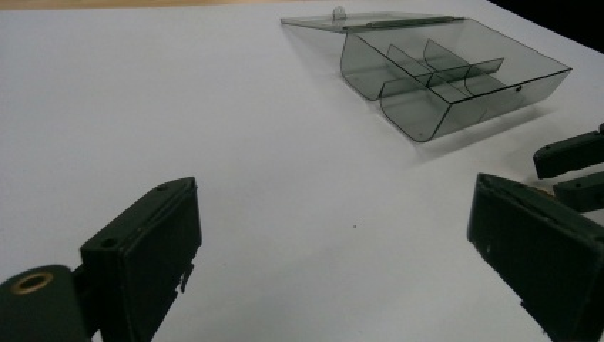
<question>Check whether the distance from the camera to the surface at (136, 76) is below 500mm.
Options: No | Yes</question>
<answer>Yes</answer>
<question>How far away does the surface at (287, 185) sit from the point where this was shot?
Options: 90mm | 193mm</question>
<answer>193mm</answer>
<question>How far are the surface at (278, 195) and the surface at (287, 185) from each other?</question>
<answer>10mm.</answer>
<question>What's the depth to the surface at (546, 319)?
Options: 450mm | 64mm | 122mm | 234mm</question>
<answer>64mm</answer>
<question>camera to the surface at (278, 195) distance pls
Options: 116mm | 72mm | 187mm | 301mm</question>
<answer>187mm</answer>
